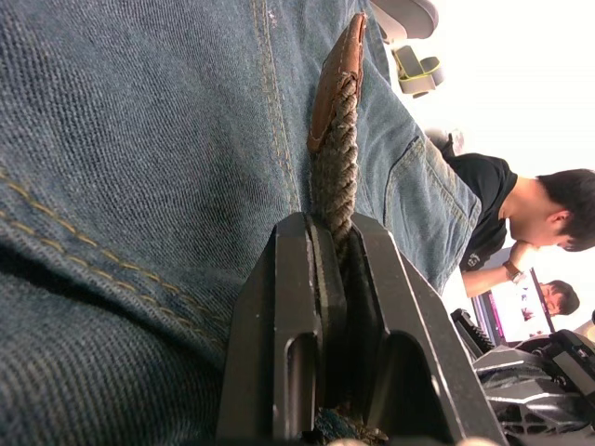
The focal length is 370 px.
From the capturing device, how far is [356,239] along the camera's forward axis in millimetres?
73

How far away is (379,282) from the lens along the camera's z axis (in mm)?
63

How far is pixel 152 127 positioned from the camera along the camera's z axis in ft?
0.30

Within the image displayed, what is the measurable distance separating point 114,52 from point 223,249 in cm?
5.6

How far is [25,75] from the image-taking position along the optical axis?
67 millimetres

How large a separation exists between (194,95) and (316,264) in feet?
0.23

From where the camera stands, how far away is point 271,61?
0.16 metres

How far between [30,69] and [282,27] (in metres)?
0.14

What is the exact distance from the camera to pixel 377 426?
62 millimetres

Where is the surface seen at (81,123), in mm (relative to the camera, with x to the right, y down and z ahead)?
(-45, -21, 76)

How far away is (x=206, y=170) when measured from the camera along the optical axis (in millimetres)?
104

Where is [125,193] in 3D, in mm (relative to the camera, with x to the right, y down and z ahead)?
(-38, -6, 81)

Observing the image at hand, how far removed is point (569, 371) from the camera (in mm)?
170

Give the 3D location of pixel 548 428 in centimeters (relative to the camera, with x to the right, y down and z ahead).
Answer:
(10.9, 9.0, 15.7)

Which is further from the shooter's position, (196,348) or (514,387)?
(514,387)

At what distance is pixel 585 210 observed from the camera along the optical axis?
3.203 ft

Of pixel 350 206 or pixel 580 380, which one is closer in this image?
pixel 350 206

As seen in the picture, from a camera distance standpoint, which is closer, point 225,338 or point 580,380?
point 225,338

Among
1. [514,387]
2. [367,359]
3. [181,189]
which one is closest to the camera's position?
[367,359]

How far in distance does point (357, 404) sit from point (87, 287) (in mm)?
51

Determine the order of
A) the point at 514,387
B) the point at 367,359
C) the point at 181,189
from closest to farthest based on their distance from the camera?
the point at 367,359
the point at 181,189
the point at 514,387

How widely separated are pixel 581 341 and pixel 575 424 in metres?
0.04
